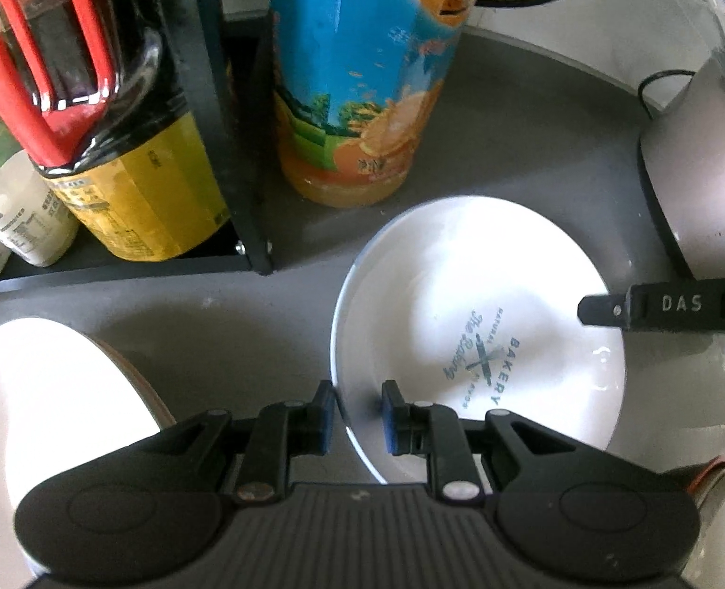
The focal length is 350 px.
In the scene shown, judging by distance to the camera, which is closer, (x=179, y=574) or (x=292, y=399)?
(x=179, y=574)

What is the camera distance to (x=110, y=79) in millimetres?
77

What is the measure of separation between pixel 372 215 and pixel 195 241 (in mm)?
108

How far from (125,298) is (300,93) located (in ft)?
0.508

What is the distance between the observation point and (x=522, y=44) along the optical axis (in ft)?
0.830

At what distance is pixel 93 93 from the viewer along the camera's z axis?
0.077 metres

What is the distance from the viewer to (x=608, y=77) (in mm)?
275

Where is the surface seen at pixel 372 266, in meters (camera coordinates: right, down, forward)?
(0.005, -0.014, 0.173)

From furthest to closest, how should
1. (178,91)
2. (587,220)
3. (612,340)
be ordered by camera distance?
1. (587,220)
2. (612,340)
3. (178,91)

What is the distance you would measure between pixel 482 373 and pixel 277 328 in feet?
0.378

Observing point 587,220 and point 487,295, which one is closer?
point 487,295

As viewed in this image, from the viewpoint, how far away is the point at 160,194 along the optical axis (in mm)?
122

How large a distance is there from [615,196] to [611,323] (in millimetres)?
189

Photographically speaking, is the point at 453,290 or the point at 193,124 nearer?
the point at 193,124

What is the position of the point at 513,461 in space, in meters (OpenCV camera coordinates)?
(0.034, 0.037, 0.067)

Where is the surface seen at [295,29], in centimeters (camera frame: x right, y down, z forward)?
(-2.4, -9.8, 10.0)

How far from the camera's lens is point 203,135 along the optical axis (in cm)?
9.0

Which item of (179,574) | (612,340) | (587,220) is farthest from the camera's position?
(587,220)

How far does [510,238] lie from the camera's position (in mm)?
195

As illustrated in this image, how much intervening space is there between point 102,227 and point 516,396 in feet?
0.754

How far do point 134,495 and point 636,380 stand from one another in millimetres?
305

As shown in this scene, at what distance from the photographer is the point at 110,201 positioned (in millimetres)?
110

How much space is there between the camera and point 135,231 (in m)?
0.132
